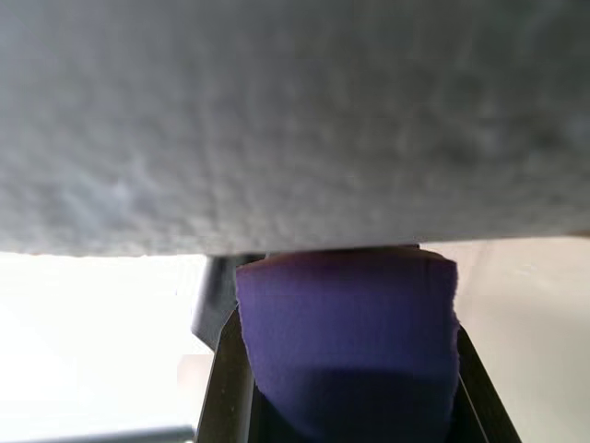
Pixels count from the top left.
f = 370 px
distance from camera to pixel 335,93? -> 4.1 cm
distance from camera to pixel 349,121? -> 4.3 cm
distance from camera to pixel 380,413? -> 5.8 cm
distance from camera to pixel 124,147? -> 4.4 cm
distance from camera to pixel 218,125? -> 4.3 cm
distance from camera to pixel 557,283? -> 26.8 cm
